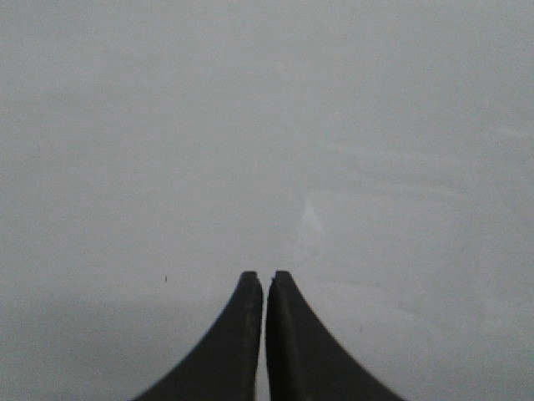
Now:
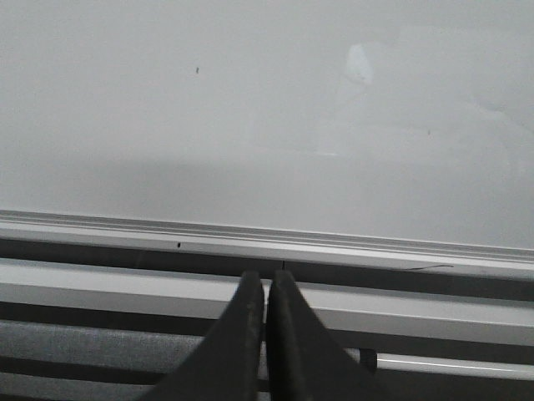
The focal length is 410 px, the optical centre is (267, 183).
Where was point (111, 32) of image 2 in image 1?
[90, 246]
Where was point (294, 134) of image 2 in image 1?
hidden
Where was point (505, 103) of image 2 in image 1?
[417, 307]
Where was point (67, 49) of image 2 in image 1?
[48, 259]
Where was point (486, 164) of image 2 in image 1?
[412, 358]
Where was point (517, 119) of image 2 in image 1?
[430, 321]
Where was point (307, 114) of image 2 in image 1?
hidden
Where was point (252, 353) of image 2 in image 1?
on the gripper
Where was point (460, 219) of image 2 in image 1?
out of view
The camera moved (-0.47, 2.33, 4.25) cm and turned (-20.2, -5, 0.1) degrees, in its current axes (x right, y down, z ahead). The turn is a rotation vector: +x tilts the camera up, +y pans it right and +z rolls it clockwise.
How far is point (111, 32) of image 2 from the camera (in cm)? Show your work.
Same point in image 1: (90, 246)
Lens distortion: small
With the camera's turn undone = (90, 246) rotated by (20.2, 5, -0.1) degrees = (130, 100)
Disparity in y = 100 - 32 = 68 px
Pixels from centre = 100 - 183 = -83 px
Depth = (focal length * move down - pixels from centre * move ahead) / disparity = (410 * 2.33 - (-83) * 4.25) / 68 = (955.3 - (-352.75)) / 68 = 1308.05 / 68 = 19.2 cm
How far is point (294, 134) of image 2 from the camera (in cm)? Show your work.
Same point in image 1: hidden, so can't triangulate
Depth ≈ 21.6 cm
